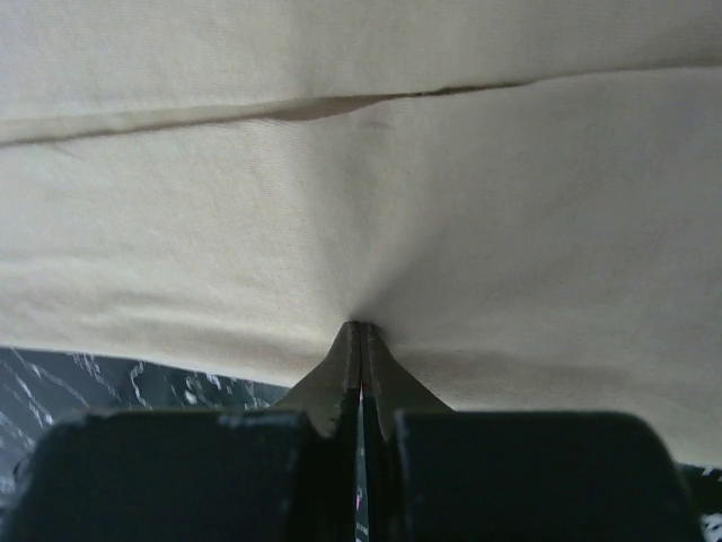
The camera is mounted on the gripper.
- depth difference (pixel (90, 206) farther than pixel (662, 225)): 57 millimetres
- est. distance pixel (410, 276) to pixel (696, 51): 82 millimetres
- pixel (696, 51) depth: 87 millimetres
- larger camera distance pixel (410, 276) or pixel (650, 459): pixel (410, 276)
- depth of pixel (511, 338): 132 millimetres
